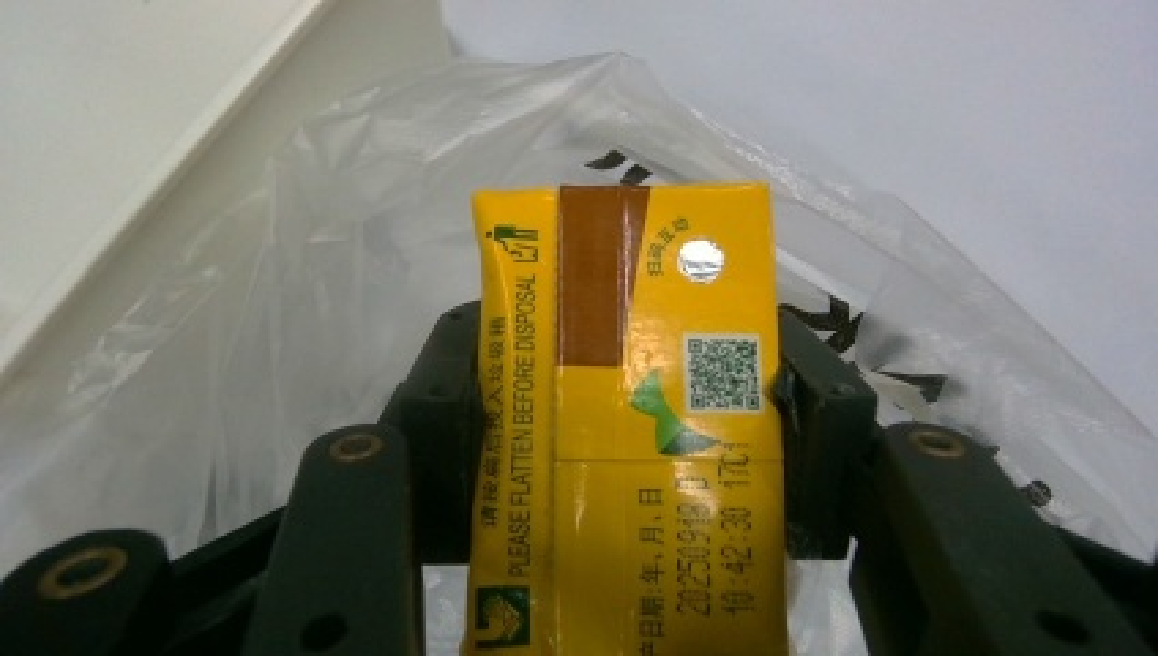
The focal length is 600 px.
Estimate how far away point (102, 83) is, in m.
0.230
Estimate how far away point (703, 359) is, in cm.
8.3
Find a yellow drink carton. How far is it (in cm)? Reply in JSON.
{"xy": [629, 411], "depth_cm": 8.1}
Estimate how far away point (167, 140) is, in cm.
22.5
